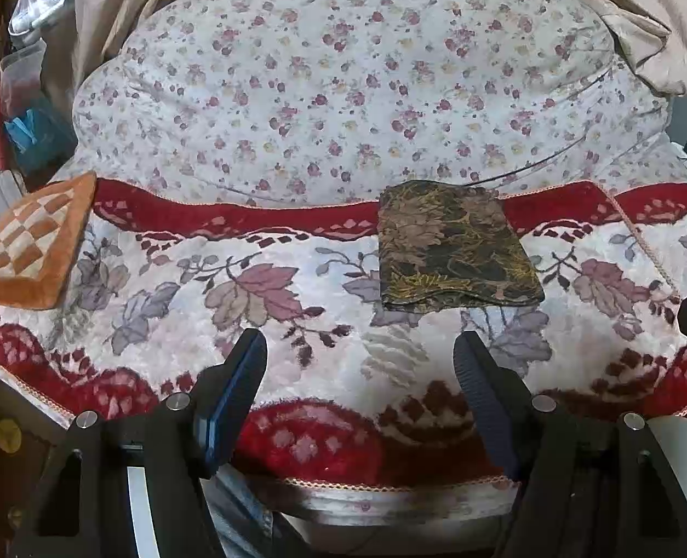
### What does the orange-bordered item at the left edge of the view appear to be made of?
It appears to be made of soft fabric.

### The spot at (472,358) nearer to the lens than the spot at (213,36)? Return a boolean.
true

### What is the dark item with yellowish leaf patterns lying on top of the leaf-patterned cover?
A folded piece of cloth

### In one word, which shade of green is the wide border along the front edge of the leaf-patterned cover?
Red

